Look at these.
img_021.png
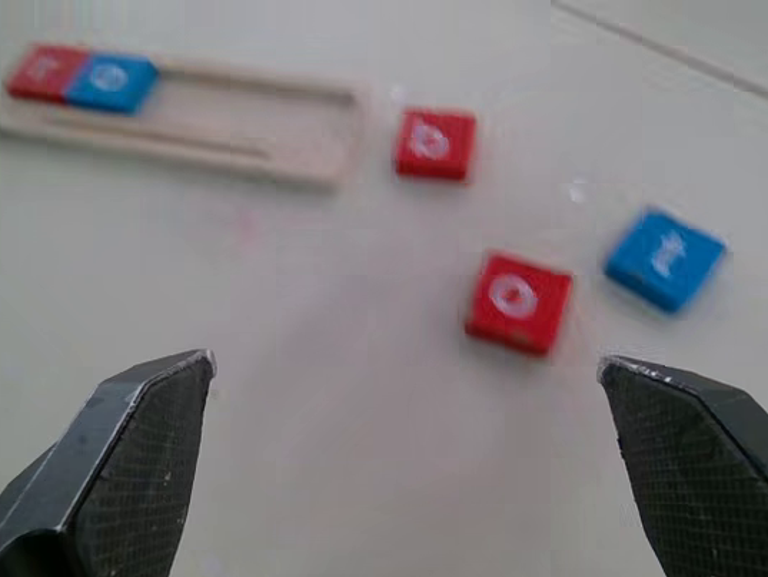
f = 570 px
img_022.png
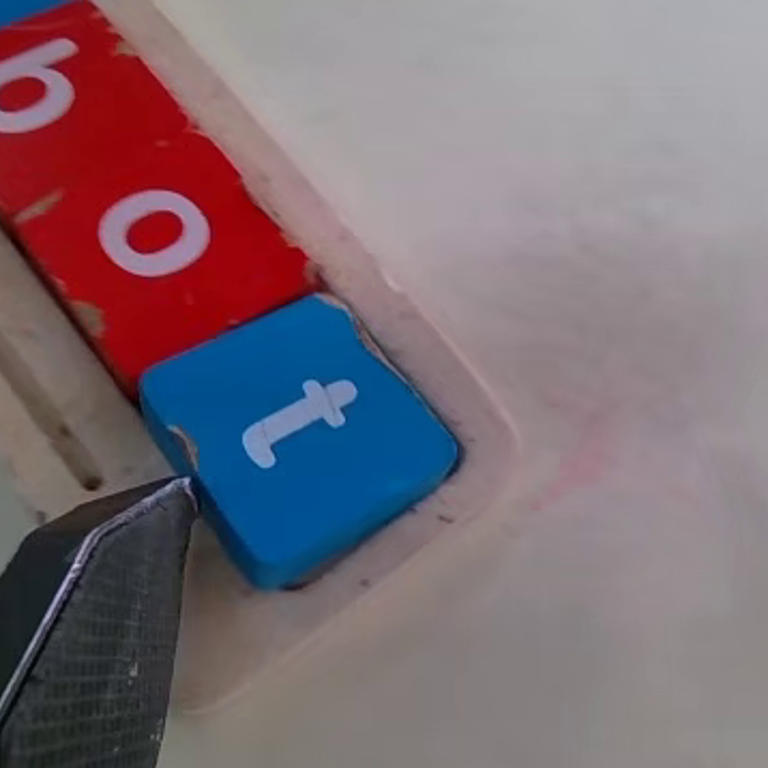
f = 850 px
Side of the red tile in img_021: right.
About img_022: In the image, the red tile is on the left.
